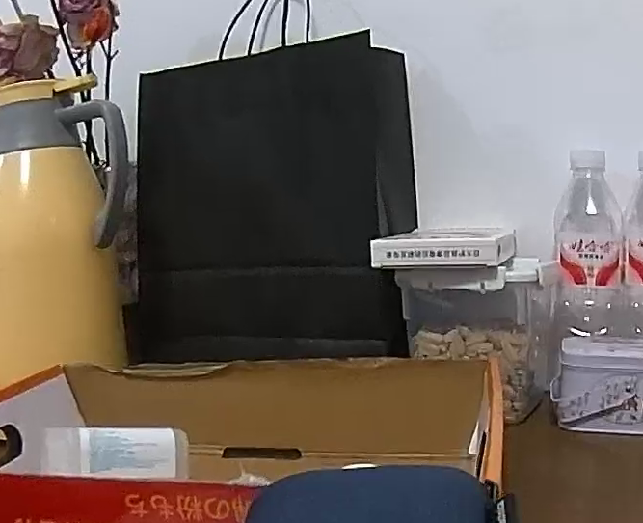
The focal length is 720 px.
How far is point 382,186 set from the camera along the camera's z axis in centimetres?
58.5

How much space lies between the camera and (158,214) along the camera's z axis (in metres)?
0.677

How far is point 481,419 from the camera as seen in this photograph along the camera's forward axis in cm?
44.6

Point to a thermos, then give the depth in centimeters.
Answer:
(42, 258), 55.8 centimeters

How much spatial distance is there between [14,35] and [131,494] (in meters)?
0.505

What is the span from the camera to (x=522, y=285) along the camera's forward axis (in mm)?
523

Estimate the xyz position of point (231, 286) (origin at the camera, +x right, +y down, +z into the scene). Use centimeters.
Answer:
(-8.0, 2.1, 64.5)

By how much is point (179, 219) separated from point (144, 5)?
0.298 m

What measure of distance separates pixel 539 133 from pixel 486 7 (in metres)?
0.134

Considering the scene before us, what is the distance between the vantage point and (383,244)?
21.31 inches

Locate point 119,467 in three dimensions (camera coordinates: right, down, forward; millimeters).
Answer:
(-111, 108, 367)

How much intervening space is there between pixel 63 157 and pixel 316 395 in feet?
0.992

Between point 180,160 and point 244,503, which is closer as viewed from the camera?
point 244,503

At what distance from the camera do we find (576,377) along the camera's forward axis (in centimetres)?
51.2

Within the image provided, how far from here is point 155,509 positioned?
0.265m

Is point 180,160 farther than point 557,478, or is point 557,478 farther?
point 180,160

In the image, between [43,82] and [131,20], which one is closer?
[43,82]

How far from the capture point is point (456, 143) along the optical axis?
672 millimetres
